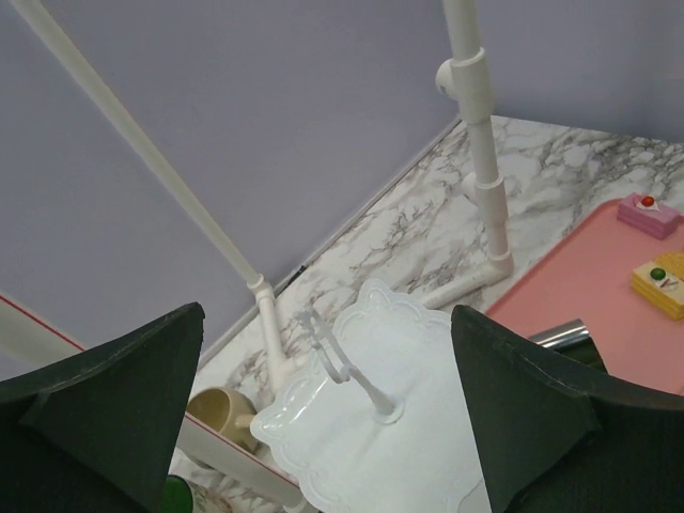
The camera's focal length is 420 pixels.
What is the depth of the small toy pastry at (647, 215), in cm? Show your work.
Actual span ~ 4.2 cm
Edge pixels: (641, 229), (655, 199)
Apparent span = sqrt((655 - 641)**2 + (229 - 199)**2) = 33 px
Depth = focal length * actual span / apparent span = 420 * 4.2 / 33 = 53.5 cm
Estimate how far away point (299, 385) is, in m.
0.304
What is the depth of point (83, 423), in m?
0.081
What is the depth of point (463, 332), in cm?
13.6
